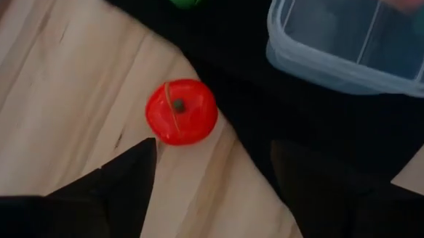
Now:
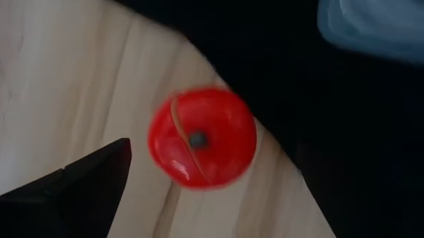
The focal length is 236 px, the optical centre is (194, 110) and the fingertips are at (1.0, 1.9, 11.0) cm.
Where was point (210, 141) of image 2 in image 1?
[187, 110]
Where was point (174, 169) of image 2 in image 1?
[159, 128]
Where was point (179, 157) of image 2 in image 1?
[164, 119]
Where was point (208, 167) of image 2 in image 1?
[182, 128]
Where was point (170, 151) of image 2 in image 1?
[159, 115]
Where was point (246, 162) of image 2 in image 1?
[207, 129]
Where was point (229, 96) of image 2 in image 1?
[203, 86]
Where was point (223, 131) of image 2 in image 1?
[196, 106]
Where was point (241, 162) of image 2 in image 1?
[204, 129]
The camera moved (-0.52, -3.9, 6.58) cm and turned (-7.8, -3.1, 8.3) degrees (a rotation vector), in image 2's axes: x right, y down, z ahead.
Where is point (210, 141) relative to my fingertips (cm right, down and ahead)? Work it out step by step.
Same point in image 1: (187, 110)
Lens distortion: small
With the camera's turn undone = (187, 110) rotated by (7.8, 3.1, -8.3) degrees = (197, 78)
Parallax in y = 78 - 141 = -63 px
Pixels from centre = 78 - 110 = -32 px
Depth = (focal length * move down - pixels from centre * move ahead) / parallax = (236 * (-3.9) - (-32) * 6.58) / (-63) = (-920.4 - (-210.56)) / (-63) = -709.84 / (-63) = 11.3 cm
Right of the camera = (x - centre x) * depth / focal length = (210 - 194) * 11.3 / 236 = 0.8 cm
Down from the camera = (y - centre y) * depth / focal length = (141 - 110) * 11.3 / 236 = 1.5 cm
Offset = (right, down, depth) - fingertips = (0.8, 1.5, 11.3) - (1.0, 1.9, 11.0) = (-0.2, -0.4, 0.3) cm
Would the fingertips close on that exact spot? yes
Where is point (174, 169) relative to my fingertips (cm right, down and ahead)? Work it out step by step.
Same point in image 1: (159, 128)
Lens distortion: small
With the camera's turn undone = (159, 128) rotated by (7.8, 3.1, -8.3) degrees = (173, 100)
Parallax in y = 100 - 169 = -69 px
Pixels from centre = 100 - 110 = -10 px
Depth = (focal length * move down - pixels from centre * move ahead) / parallax = (236 * (-3.9) - (-10) * 6.58) / (-69) = (-920.4 - (-65.8)) / (-69) = -854.6 / (-69) = 12.4 cm
Right of the camera = (x - centre x) * depth / focal length = (174 - 194) * 12.4 / 236 = -1.1 cm
Down from the camera = (y - centre y) * depth / focal length = (169 - 110) * 12.4 / 236 = 3.1 cm
Offset = (right, down, depth) - fingertips = (-1.1, 3.1, 12.4) - (1.0, 1.9, 11.0) = (-2.1, 1.2, 1.4) cm
Would the fingertips close on that exact spot? maybe
